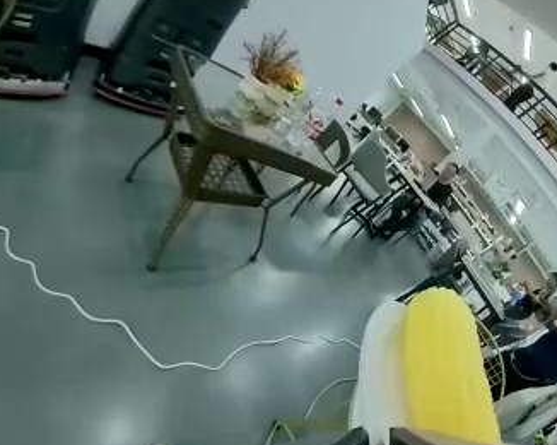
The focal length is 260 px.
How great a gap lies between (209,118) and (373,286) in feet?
5.852

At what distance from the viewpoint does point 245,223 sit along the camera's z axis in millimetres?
1646

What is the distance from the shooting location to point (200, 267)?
1.217 meters

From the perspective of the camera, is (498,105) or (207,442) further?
(498,105)

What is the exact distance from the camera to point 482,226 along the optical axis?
366.0 cm

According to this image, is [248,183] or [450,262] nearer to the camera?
[248,183]

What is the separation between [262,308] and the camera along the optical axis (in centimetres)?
122.5

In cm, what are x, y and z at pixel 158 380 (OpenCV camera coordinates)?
(-42.6, 46.9, 75.8)

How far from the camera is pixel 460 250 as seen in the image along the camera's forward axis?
1.950 meters

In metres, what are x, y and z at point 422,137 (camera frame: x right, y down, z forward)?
(2.816, -1.935, 4.955)

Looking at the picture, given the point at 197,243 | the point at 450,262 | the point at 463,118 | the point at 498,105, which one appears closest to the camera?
the point at 197,243

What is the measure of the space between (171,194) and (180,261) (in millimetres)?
437

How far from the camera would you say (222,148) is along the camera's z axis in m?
0.780

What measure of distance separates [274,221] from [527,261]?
15.120 feet

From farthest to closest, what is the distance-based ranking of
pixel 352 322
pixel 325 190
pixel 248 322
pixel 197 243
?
pixel 325 190 → pixel 352 322 → pixel 197 243 → pixel 248 322

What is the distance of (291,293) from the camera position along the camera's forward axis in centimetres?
141.2

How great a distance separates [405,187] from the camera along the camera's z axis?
2.748 m

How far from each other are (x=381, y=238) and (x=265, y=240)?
1.851m

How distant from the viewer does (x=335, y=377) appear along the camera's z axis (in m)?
1.108

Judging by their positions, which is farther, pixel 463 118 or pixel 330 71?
pixel 463 118

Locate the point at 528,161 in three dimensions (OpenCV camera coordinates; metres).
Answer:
(4.042, -1.416, 3.219)

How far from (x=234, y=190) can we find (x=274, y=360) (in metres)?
0.729

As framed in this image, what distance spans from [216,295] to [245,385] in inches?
16.27
